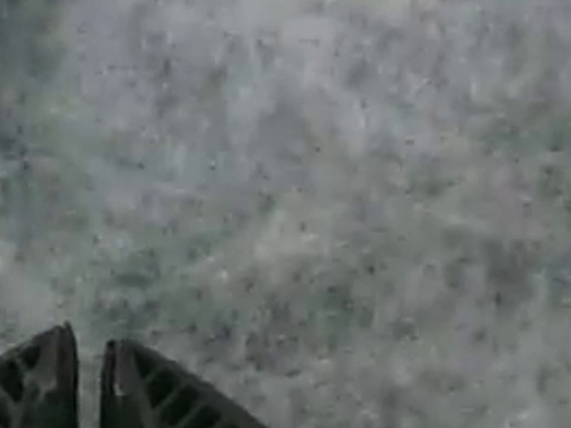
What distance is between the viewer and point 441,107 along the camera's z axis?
5.82 inches

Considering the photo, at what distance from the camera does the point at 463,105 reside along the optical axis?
148mm

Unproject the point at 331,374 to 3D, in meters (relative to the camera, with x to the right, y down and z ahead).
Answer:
(0.006, 0.023, 0.142)

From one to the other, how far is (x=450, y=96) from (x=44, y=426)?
7.6 cm

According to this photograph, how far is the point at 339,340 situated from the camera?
143 millimetres

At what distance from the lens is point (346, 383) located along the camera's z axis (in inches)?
5.62

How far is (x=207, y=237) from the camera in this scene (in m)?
0.142

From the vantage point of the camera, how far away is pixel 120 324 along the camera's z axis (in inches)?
5.47

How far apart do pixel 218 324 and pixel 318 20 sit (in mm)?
47

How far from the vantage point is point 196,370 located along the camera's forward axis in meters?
0.140

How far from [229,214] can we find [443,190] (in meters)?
0.032

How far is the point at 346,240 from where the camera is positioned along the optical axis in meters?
0.144

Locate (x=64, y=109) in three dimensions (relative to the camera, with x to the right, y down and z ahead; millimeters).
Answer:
(-32, -15, 140)

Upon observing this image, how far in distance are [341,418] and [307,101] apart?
46 mm

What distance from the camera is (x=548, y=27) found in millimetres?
151

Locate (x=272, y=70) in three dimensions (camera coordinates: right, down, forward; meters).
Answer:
(-0.002, -0.021, 0.145)

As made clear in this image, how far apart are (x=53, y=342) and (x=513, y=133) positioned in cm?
7.3
